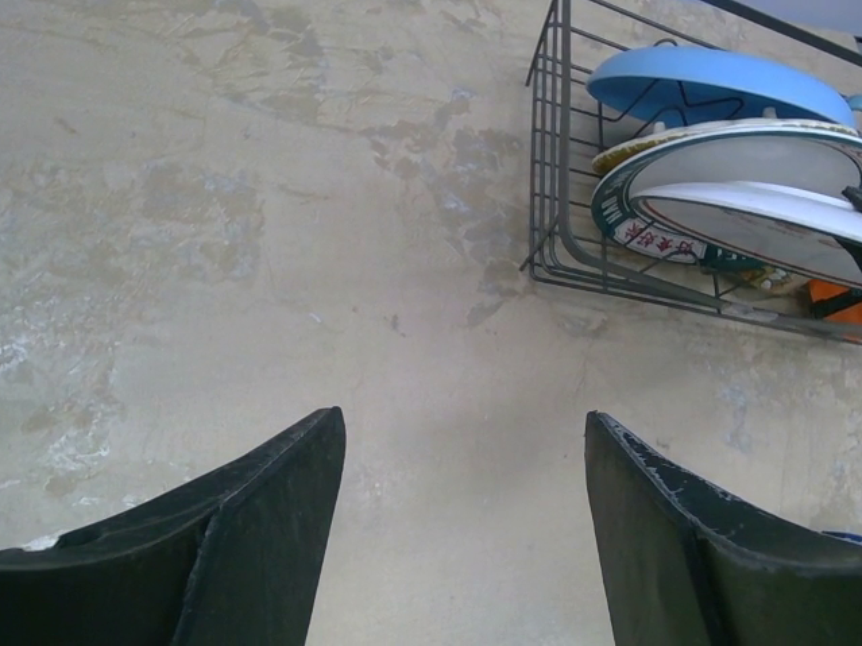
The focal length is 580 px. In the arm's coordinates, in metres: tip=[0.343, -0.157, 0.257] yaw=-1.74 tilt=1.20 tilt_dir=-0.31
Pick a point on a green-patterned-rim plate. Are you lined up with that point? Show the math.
Green-patterned-rim plate: at (627, 221)
Going straight down, the gripper lands at: (343, 485)
Offset right in the image ≈ 0.192 m
Offset up in the image ≈ 0.200 m
Image right, in the arm's axes = (cos(yaw), sin(yaw)) = (cos(-1.74), sin(-1.74)) = (-0.168, -0.986)
Image up, in the arm's axes = (-sin(yaw), cos(yaw)) = (0.986, -0.168)
Move = offset right × image right + offset up × image up = 0.192 × (-0.168, -0.986) + 0.200 × (0.986, -0.168) = (0.165, -0.223) m
Target = tip + move = (0.343, -0.157) + (0.165, -0.223) = (0.508, -0.380) m
Distance to move = √(0.165² + (-0.223)²) = 0.277 m
Lined up (within 0.02 m)? 0.277 ≥ 0.02, so no
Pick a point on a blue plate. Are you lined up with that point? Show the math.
Blue plate: at (710, 86)
Going straight down, the gripper lands at: (343, 485)
Offset right in the image ≈ 0.186 m
Offset up in the image ≈ 0.239 m
Image right, in the arm's axes = (cos(yaw), sin(yaw)) = (cos(-1.74), sin(-1.74)) = (-0.168, -0.986)
Image up, in the arm's axes = (-sin(yaw), cos(yaw)) = (0.986, -0.168)
Move = offset right × image right + offset up × image up = 0.186 × (-0.168, -0.986) + 0.239 × (0.986, -0.168) = (0.204, -0.224) m
Target = tip + move = (0.343, -0.157) + (0.204, -0.224) = (0.547, -0.381) m
Distance to move = √(0.204² + (-0.224)²) = 0.303 m
Lined up (within 0.02 m)? 0.303 ≥ 0.02, so no
